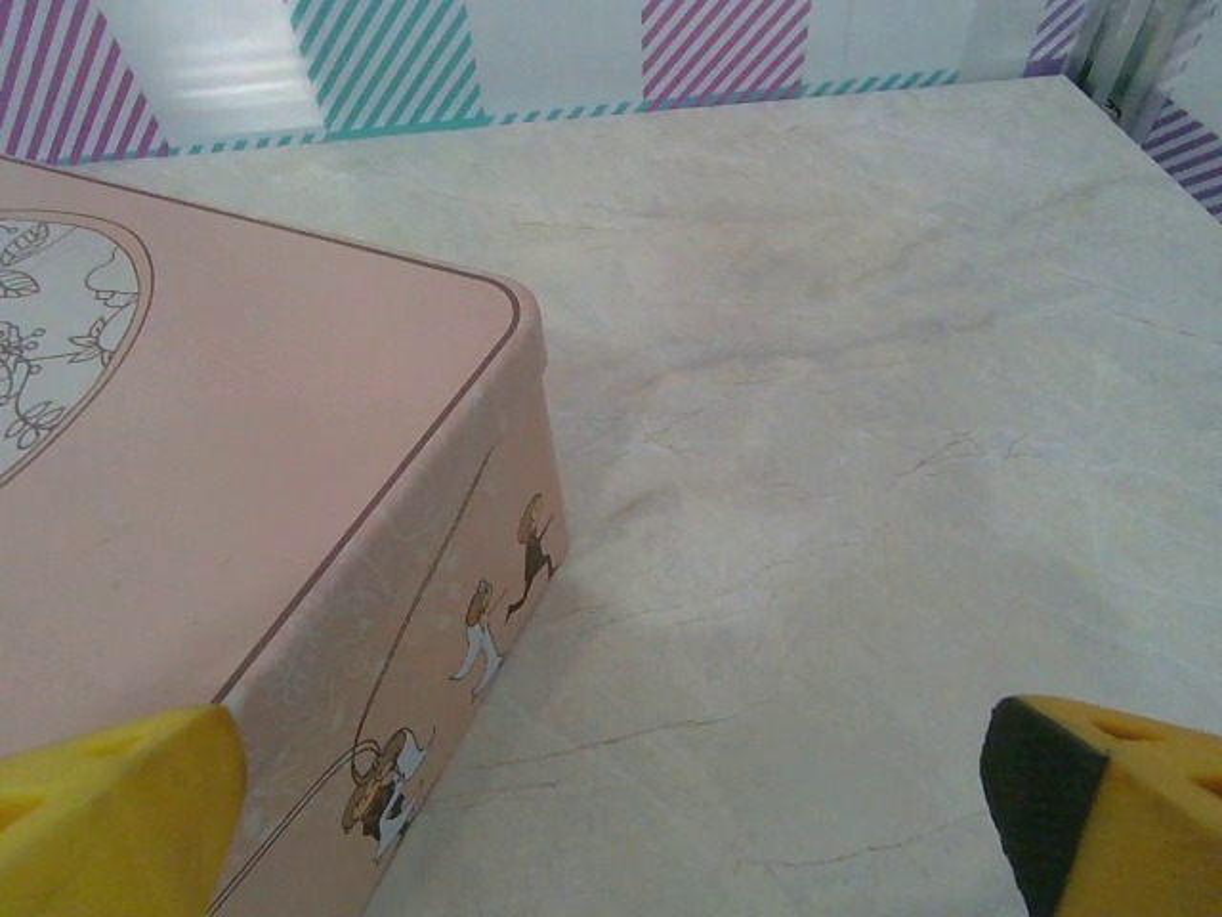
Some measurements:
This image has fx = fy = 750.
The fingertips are 8.8 cm off the work surface.
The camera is 18.2 cm above the work surface.
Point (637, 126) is 0.0 cm above the work surface.
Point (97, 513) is 8.7 cm above the work surface.
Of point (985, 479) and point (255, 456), point (255, 456) is higher.
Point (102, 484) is 8.7 cm above the work surface.
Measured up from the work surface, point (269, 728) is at 7.5 cm.
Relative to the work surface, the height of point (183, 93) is 1.7 cm.
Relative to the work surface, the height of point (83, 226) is 8.6 cm.
